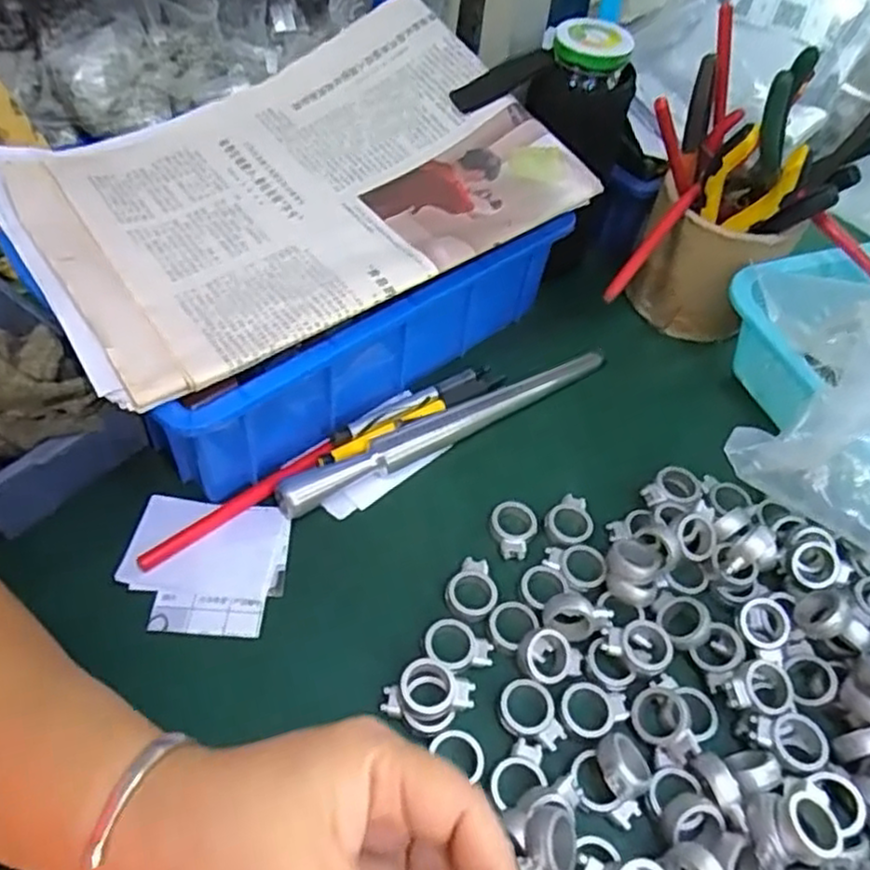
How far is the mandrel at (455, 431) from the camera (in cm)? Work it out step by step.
Edges: (277, 505), (601, 354)
Real size: about 21.8 cm
Size in the image = sqrt((601 - 277)^2 + (505 - 354)^2) = 357 px
Focal length: about 710 px
Depth = focal length * real size / size in the image = 710 * 21.8 / 357 = 43.4 cm
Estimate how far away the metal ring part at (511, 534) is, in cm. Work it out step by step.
Edges: (513, 500), (513, 559)
Real size: about 3.3 cm
Size in the image = 559 - 500 = 59 px
Depth = focal length * real size / size in the image = 710 * 3.3 / 59 = 39.7 cm
